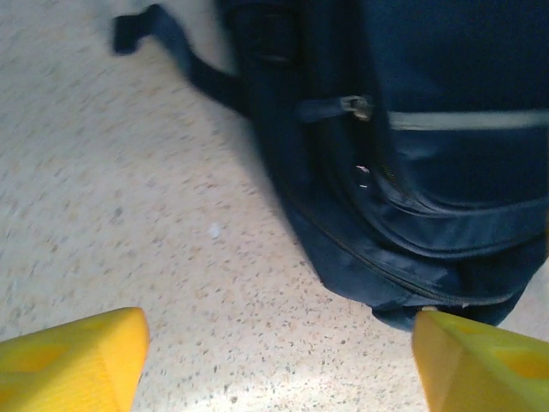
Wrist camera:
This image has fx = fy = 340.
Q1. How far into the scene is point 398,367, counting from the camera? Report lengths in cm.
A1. 28.6 cm

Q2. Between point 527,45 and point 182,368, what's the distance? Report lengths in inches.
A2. 12.9 in

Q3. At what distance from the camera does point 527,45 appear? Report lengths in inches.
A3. 9.2 in

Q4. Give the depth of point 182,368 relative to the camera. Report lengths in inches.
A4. 8.7 in

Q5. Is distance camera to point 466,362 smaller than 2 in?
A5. No

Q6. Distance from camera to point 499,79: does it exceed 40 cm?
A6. No

